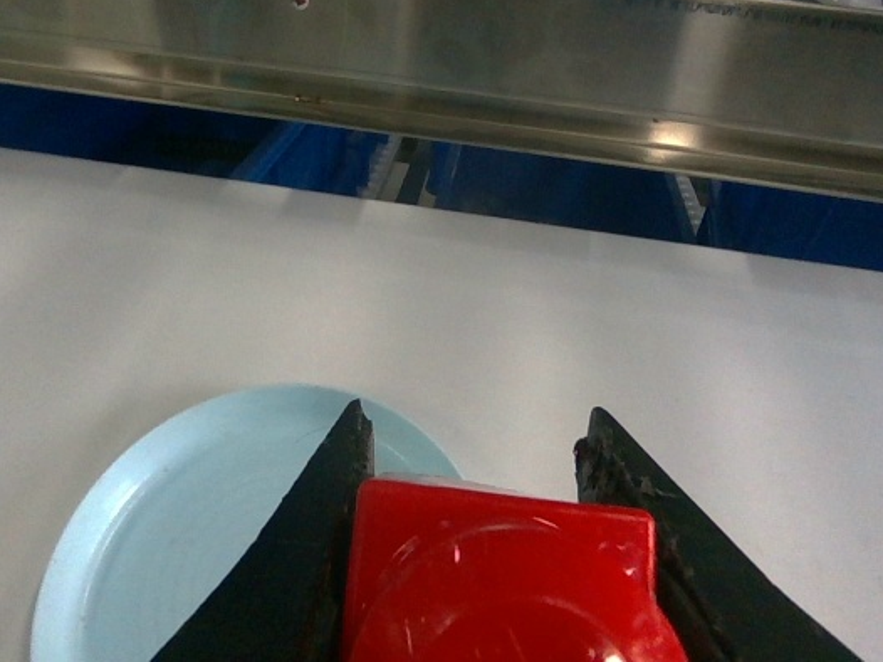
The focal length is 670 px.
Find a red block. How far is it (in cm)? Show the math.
Location: (511, 580)
Edge pixels: (348, 570), (655, 570)
Size in pixels = 655 − 348 = 307 px
Actual size ≈ 3.1 cm
Depth = focal length × actual size / size in pixels = 670 × 3.1 / 307 = 6.8 cm
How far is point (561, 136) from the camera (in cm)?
38.8
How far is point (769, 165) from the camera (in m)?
0.382
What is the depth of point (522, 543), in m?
0.068
